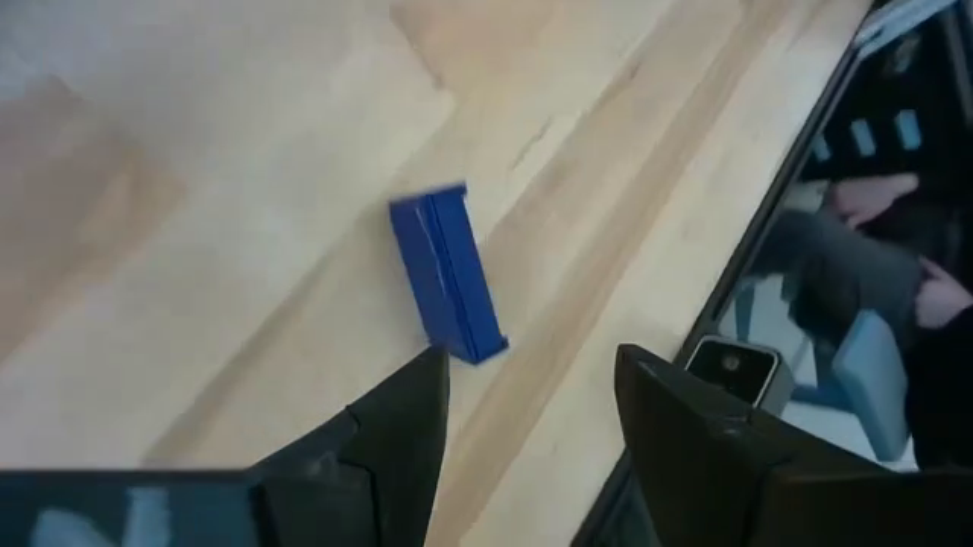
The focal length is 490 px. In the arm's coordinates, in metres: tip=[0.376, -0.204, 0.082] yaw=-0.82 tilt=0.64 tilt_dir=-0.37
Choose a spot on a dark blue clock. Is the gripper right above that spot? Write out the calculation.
Dark blue clock: pixel (446, 274)
Where the gripper would land: (381, 312)
Gap right in the image ~ 0.011 m
Gap up in the image ~ 0.015 m
Image right, in the arm's axes = (cos(yaw), sin(yaw)) = (cos(-0.82), sin(-0.82)) = (0.682, -0.731)
Image up, in the arm's axes = (-sin(yaw), cos(yaw)) = (0.731, 0.682)
Move = gap right * image right + gap up * image up = 0.011 * (0.682, -0.731) + 0.015 * (0.731, 0.682) = (0.018, 0.002) m
Goal = tip + move = (0.376, -0.204) + (0.018, 0.002) = (0.394, -0.202) m
Distance to move = sqrt(0.018**2 + 0.002**2) = 0.018 m
Lined up (within 0.02 m)? 0.018 < 0.02, so yes
